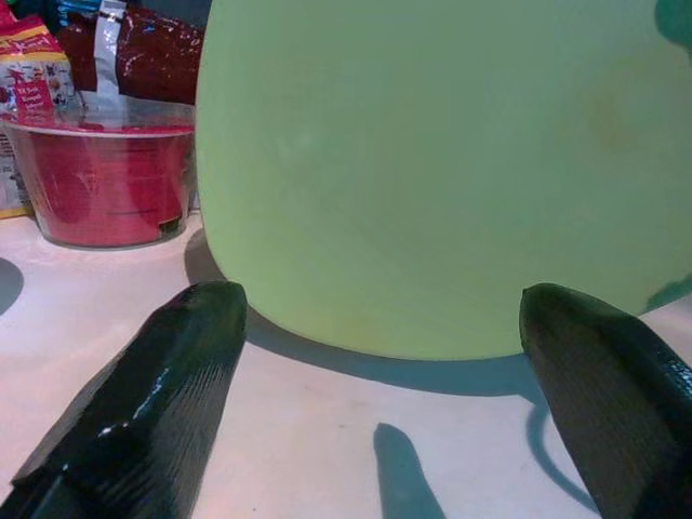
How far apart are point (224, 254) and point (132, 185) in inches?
5.95

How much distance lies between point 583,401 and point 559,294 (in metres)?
0.023

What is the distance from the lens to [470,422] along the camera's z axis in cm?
18.2

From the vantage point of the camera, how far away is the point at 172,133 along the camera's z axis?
31.4 centimetres

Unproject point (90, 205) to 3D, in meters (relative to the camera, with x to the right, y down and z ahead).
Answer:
(-0.184, -0.040, 0.304)

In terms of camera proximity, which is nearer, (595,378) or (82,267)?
(595,378)

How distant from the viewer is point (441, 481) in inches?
6.04

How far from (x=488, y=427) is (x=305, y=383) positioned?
3.15 inches

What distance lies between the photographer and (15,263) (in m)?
0.288

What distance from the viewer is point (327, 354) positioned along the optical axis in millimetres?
214

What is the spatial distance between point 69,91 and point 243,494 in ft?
1.241

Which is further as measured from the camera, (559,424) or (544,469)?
(544,469)

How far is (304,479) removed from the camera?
147 millimetres

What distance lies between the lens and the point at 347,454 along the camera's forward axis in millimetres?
160

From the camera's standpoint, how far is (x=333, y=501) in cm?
14.0

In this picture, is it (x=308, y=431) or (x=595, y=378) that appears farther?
(x=308, y=431)

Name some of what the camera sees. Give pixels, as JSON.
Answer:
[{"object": "plate", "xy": [433, 162]}]

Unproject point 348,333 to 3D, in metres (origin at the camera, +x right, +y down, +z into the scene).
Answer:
(-0.001, 0.032, 0.193)
